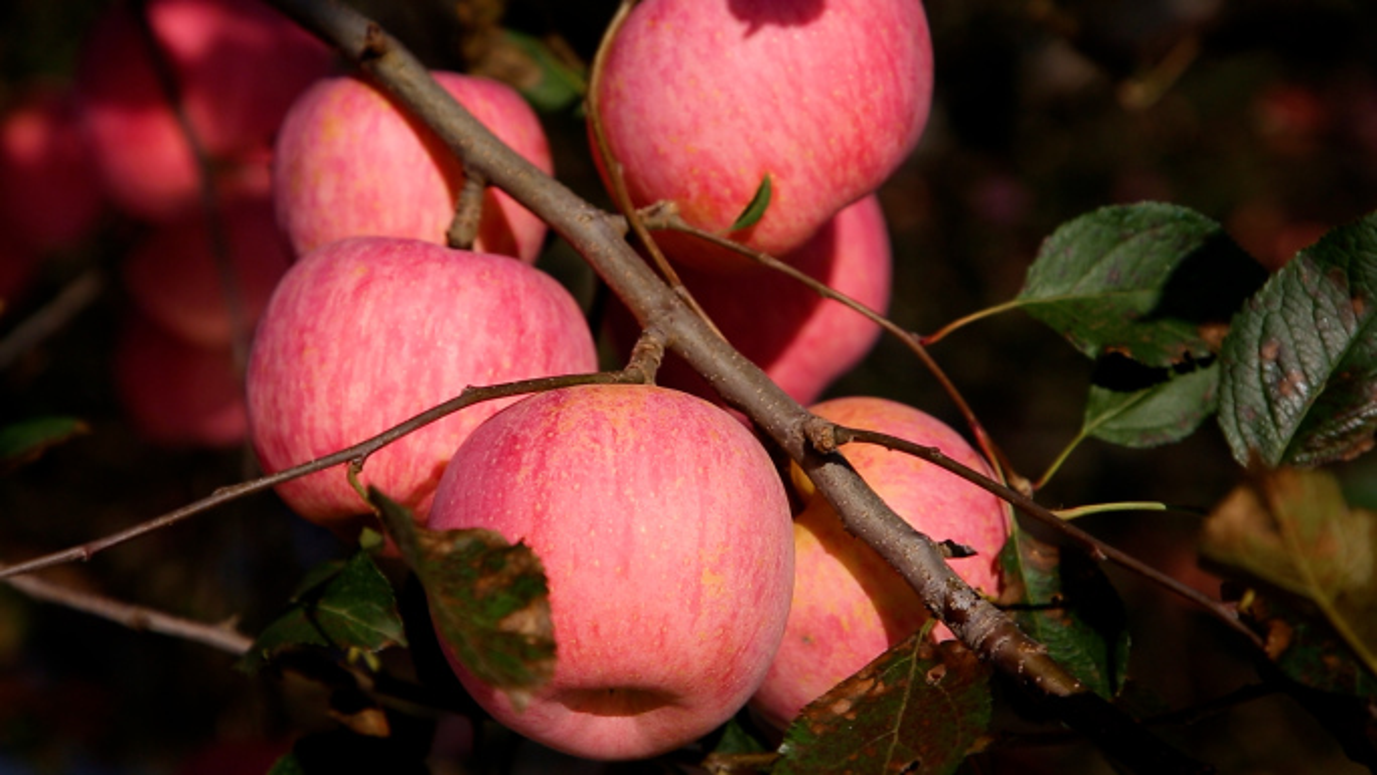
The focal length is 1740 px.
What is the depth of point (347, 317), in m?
0.39
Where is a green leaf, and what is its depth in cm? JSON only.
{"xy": [1140, 282], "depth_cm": 43.3}
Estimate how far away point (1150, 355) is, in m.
0.42
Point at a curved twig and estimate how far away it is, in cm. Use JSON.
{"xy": [1055, 526], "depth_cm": 35.1}
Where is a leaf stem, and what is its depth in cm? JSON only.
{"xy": [1110, 508], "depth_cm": 39.6}
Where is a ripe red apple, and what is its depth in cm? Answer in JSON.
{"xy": [631, 560], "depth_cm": 34.2}
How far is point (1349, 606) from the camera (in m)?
0.31
